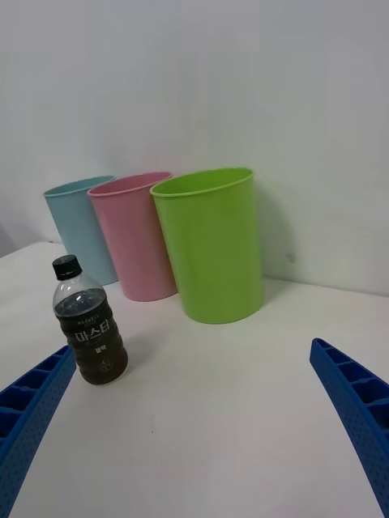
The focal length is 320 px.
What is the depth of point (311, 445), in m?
0.312
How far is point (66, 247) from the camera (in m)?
0.712
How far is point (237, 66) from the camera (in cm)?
48.8
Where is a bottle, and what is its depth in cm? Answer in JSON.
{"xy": [89, 332], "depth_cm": 40.4}
